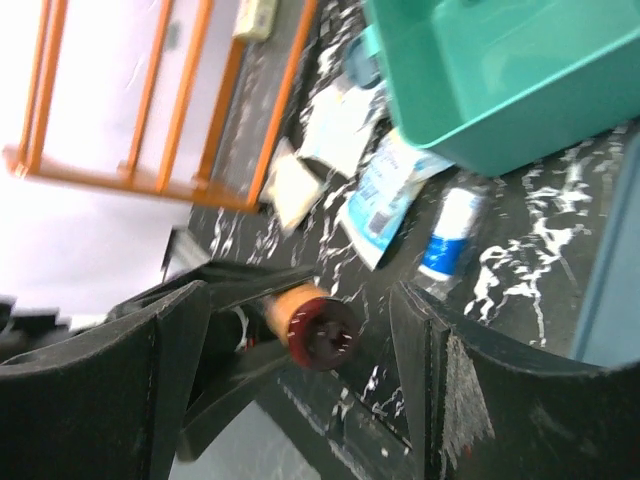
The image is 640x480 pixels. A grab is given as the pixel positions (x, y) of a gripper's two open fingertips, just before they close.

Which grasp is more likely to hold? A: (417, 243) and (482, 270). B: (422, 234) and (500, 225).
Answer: A

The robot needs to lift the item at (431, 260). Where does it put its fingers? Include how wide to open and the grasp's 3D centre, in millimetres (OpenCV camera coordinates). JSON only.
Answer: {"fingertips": [[432, 205], [489, 258]], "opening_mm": 76, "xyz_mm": [128, -12, 364]}

